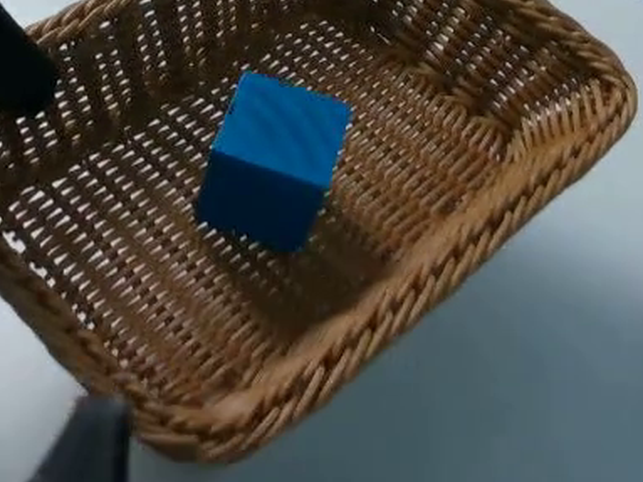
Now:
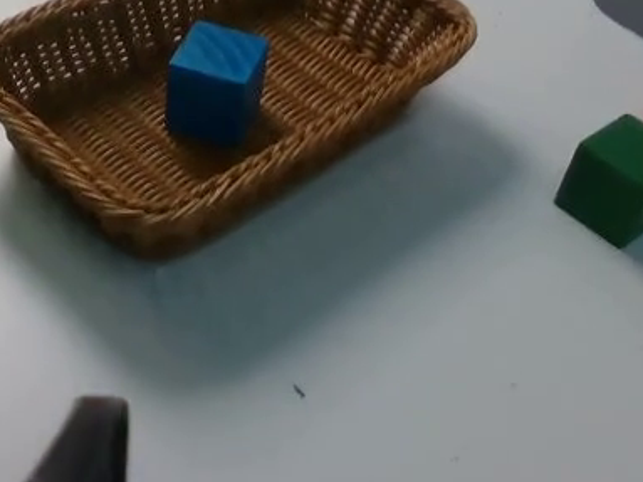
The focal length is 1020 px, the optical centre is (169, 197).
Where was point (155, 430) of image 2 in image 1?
out of view
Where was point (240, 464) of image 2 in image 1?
out of view
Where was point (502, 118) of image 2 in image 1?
[606, 234]
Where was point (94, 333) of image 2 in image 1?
out of view
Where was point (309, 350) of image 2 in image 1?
out of view
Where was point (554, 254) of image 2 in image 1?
out of view
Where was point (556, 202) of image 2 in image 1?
out of view
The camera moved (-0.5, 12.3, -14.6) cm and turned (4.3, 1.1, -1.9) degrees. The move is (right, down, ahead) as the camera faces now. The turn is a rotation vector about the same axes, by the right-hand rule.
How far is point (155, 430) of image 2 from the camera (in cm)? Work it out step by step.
Same point in image 1: out of view, so can't triangulate
Depth: about 50.9 cm
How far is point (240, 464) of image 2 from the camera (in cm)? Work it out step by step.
Same point in image 1: out of view, so can't triangulate
Depth: about 49.8 cm
